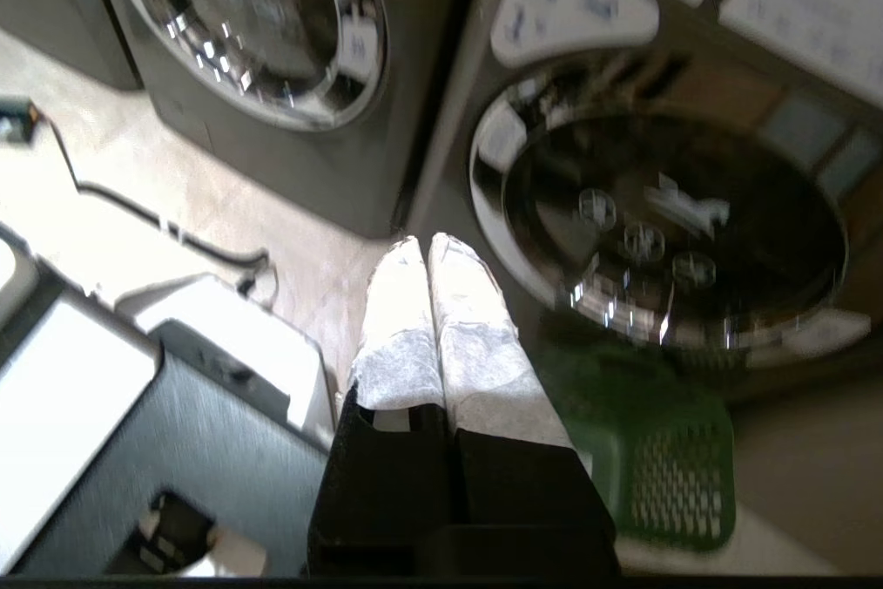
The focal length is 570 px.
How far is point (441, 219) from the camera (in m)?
1.01
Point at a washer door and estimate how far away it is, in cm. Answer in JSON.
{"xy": [661, 232], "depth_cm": 73.2}
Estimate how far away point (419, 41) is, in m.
0.76
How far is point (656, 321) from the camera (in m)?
0.85
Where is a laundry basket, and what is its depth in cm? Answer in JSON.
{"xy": [647, 450], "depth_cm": 112.9}
